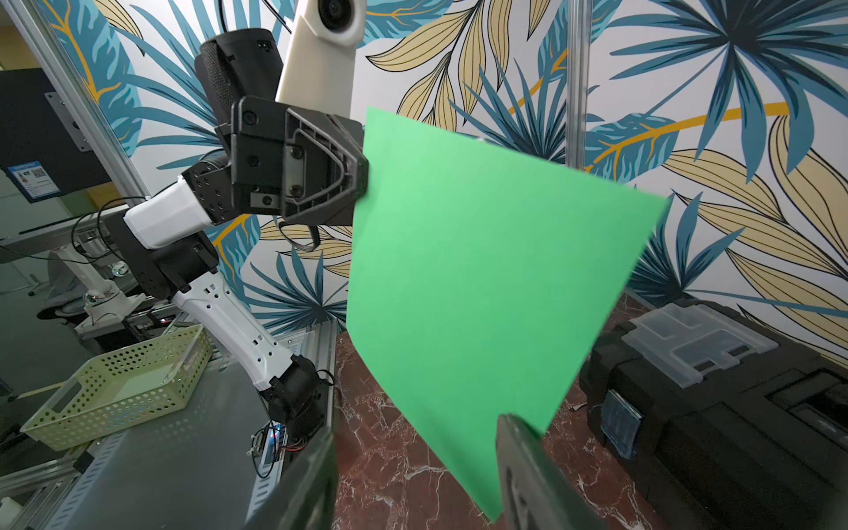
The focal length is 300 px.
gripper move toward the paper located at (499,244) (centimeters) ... 2 right, 5 up and 2 forward
